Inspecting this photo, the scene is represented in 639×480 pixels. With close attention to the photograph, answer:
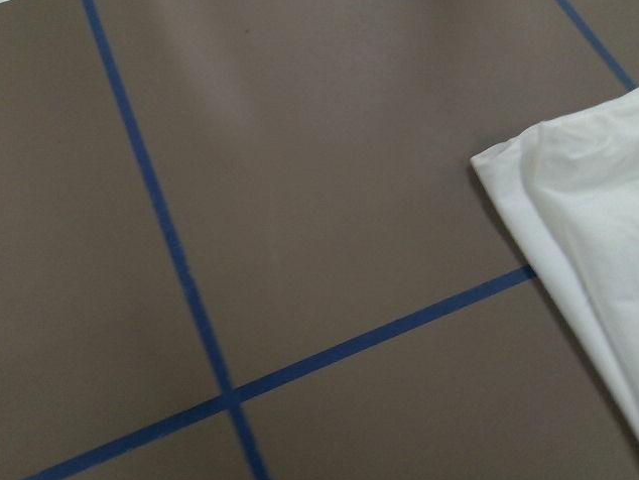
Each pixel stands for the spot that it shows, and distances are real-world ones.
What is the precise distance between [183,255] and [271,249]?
67 mm

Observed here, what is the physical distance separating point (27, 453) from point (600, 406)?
38.7 cm

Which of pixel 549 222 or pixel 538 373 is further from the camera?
pixel 549 222

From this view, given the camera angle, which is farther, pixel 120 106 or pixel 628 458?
pixel 120 106

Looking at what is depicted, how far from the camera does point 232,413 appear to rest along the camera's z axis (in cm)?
31.8

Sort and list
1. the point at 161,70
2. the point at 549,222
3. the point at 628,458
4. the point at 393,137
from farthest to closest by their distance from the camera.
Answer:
the point at 161,70 > the point at 393,137 > the point at 549,222 > the point at 628,458

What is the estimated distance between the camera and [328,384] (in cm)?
32.1

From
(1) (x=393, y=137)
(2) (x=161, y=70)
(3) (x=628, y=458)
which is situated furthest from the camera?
(2) (x=161, y=70)

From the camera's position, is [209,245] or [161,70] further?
[161,70]

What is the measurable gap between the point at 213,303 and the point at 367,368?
120 millimetres

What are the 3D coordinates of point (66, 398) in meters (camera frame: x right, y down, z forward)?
(-0.177, 0.111, 0.326)

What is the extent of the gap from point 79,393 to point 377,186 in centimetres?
26.4

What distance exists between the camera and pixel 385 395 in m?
0.318

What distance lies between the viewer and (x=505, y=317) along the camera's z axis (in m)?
0.332

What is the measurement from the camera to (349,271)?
0.346 metres

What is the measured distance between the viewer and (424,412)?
12.34 inches

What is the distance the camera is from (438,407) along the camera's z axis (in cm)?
31.4

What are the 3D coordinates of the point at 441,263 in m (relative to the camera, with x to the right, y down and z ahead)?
(0.090, 0.017, 0.345)

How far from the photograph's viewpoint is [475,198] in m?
0.361

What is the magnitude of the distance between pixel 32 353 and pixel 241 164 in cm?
20.7

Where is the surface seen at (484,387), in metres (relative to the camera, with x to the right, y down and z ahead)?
(0.112, 0.100, 0.317)

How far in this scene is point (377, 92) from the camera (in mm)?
394

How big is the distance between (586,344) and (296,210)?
0.742 feet
